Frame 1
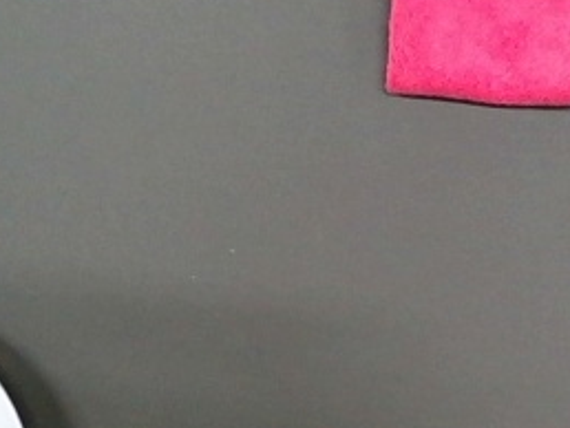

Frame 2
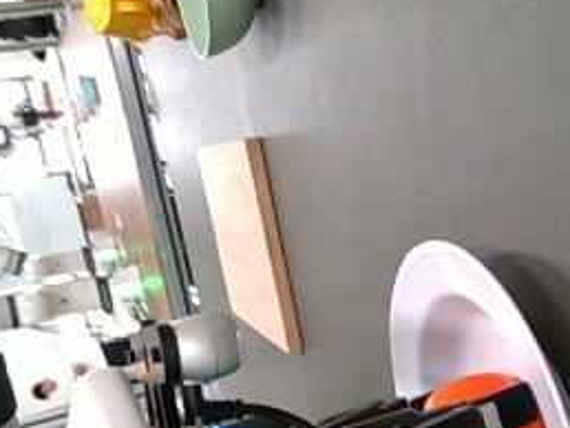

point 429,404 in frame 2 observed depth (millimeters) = 431
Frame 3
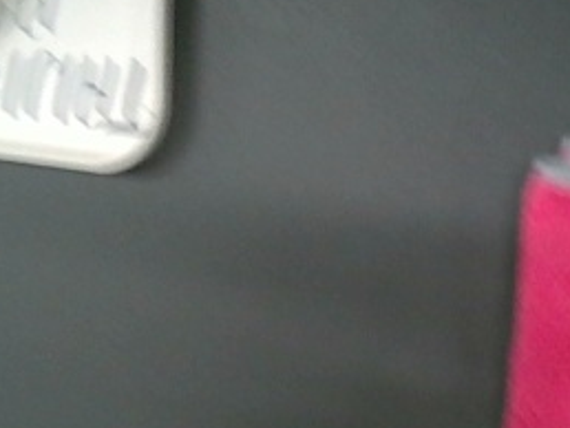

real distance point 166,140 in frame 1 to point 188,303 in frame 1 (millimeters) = 109
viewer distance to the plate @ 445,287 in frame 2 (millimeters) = 462
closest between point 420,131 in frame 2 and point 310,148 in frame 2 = point 420,131 in frame 2
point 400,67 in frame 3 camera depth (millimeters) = 341
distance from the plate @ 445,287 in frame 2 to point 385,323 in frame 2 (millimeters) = 197
